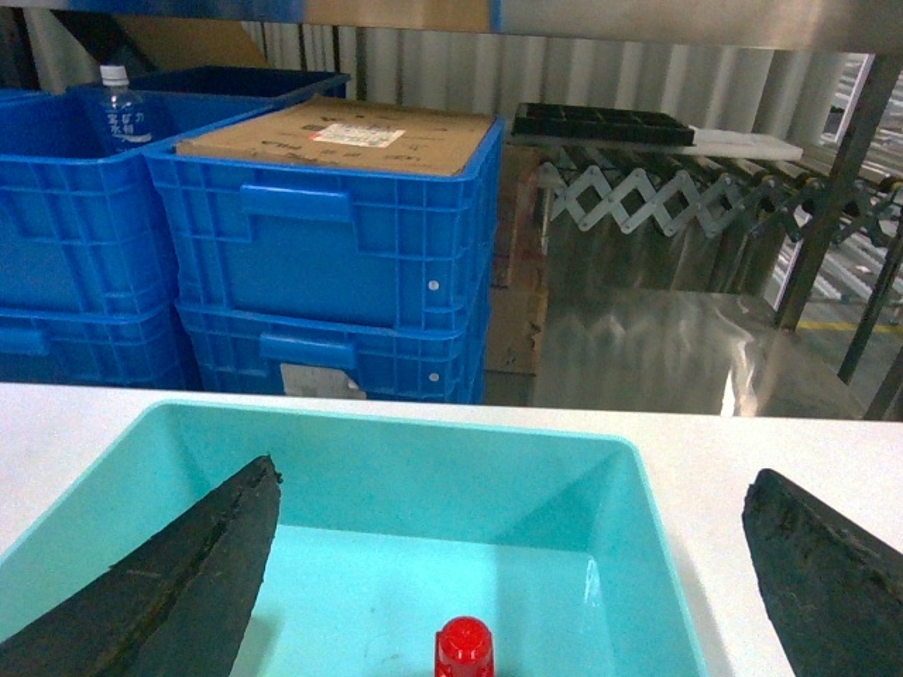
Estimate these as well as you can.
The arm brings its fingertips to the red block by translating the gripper 0.01 meters left, 0.17 meters down and 0.08 meters forward.
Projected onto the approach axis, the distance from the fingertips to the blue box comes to 0.20 meters.
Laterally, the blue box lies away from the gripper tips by 0.04 meters left.
